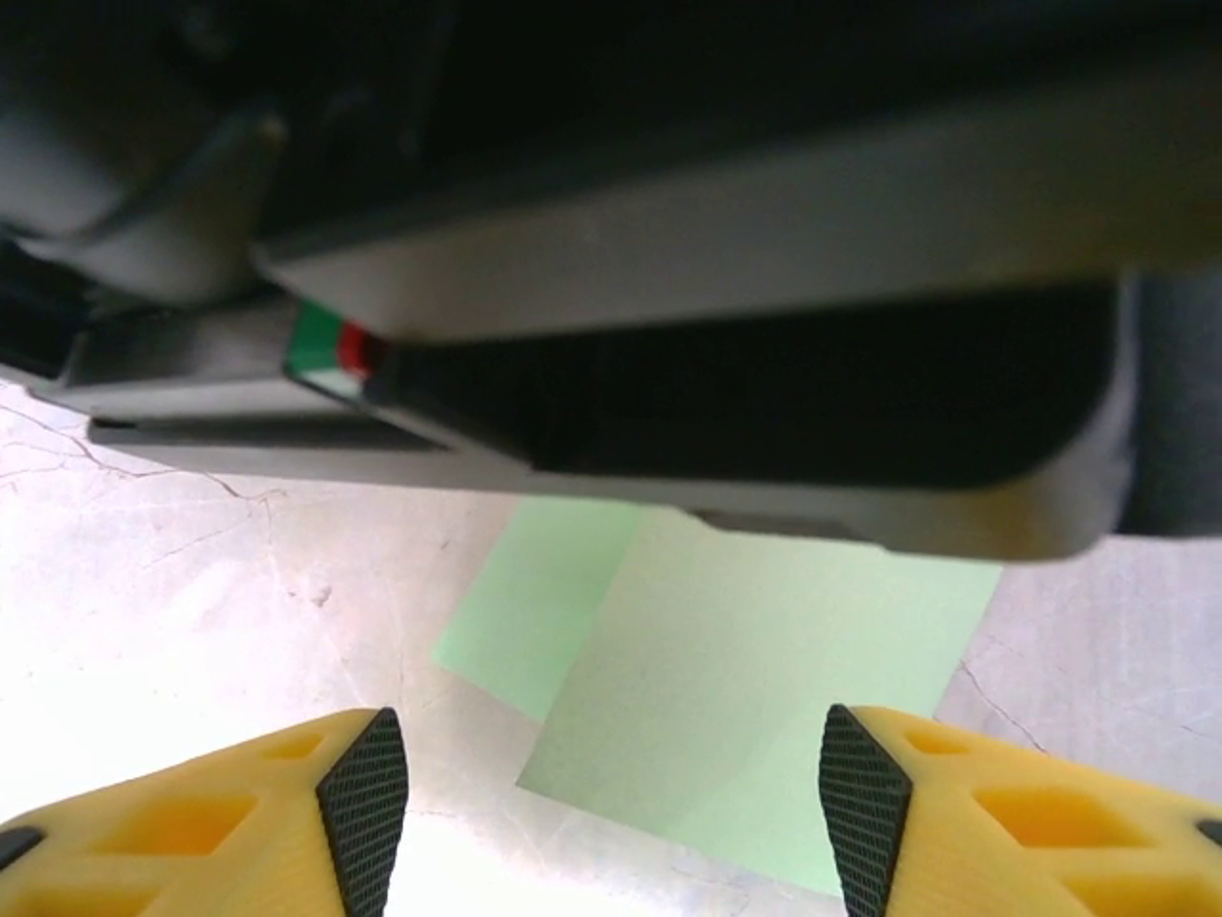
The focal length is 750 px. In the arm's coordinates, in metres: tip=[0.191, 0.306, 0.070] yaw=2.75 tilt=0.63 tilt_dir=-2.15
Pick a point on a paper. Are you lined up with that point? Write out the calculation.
Paper: at (516, 635)
Spot straight below the gripper: (572, 682)
Gap right in the picture ≈ -0.011 m
Gap up in the picture ≈ 0.009 m
Picture right, in the arm's axes = (cos(yaw), sin(yaw)) = (cos(2.75), sin(2.75)) = (-0.924, 0.382)
Picture up, in the arm's axes = (-sin(yaw), cos(yaw)) = (-0.382, -0.924)
Move = gap right × picture right + gap up × picture up = -0.011 × (-0.924, 0.382) + 0.009 × (-0.382, -0.924) = (0.007, -0.013) m
New position = tip + move = (0.191, 0.306) + (0.007, -0.013) = (0.198, 0.293) m
Length of the move = √(0.007² + (-0.013)²) = 0.015 m
Lined up (within 0.02 m)? 0.015 < 0.02, so yes
